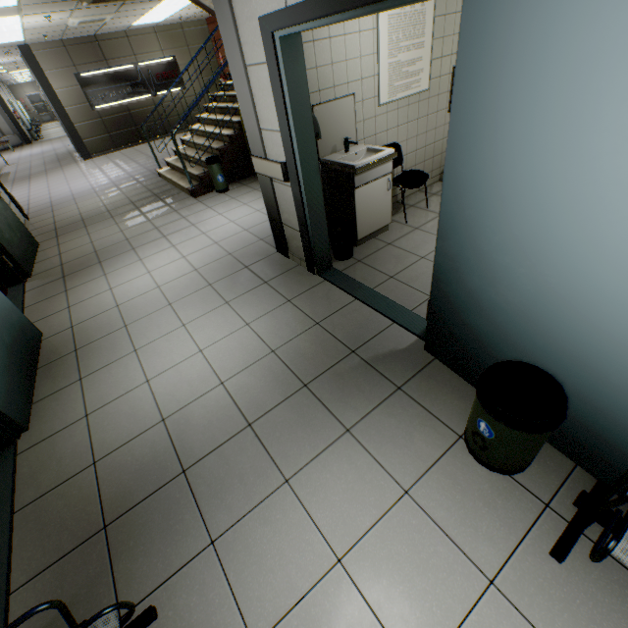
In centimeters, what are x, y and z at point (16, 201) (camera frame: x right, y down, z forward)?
(-642, -242, 677)

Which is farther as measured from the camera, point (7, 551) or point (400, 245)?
point (400, 245)

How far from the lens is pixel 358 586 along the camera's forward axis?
1514mm

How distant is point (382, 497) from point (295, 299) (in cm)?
201

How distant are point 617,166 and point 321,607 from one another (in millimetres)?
2158

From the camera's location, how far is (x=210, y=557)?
1.69m

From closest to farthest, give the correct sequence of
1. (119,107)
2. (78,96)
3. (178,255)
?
(178,255), (78,96), (119,107)

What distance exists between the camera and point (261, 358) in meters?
2.74

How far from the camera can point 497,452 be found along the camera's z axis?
1661 millimetres

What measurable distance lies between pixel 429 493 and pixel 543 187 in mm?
1620

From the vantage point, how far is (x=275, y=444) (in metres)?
2.12

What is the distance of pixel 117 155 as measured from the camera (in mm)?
11461

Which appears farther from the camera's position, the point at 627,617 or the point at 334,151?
the point at 334,151

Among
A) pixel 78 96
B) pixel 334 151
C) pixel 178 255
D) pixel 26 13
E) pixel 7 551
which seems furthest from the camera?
pixel 78 96

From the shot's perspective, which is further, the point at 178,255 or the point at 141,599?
the point at 178,255

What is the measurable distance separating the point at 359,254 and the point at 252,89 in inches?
77.1

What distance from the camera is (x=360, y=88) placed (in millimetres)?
3561

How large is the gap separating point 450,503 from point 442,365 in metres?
0.97

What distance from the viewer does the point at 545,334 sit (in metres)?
1.55

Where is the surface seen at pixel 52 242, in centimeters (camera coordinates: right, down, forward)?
(-473, -129, 568)

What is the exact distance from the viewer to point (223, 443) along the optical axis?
7.18ft

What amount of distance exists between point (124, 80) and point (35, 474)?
14.0 metres

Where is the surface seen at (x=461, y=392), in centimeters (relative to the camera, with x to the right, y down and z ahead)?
(104, 55, 221)
